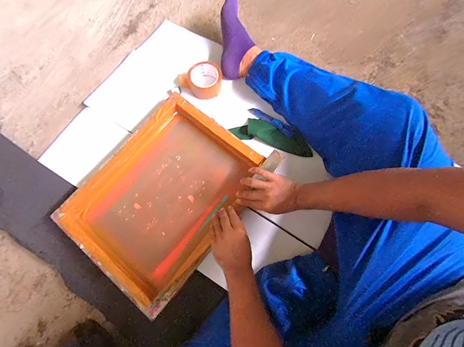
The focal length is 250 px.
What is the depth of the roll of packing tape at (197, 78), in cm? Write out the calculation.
Edge pixels: (177, 78), (222, 78)
True size across the line of sight ≈ 13.1 cm
Size in the image = 222 - 177 = 45 px
Depth = focal length · true size / size in the image = 250 · 13.1 / 45 = 72.8 cm
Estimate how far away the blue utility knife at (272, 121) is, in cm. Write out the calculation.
Edge pixels: (250, 108), (293, 134)
True size across the line of sight ≈ 14.3 cm
Size in the image = √((293 - 250)² + (134 - 108)²) = 50 px
Depth = focal length · true size / size in the image = 250 · 14.3 / 50 = 71.5 cm
